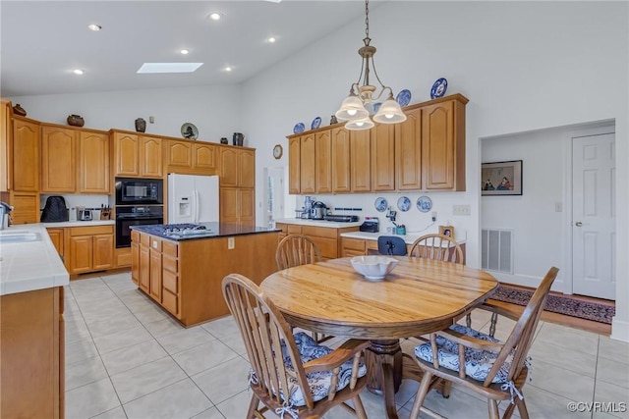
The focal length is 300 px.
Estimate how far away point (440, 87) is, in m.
3.674
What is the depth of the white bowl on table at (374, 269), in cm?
183.0
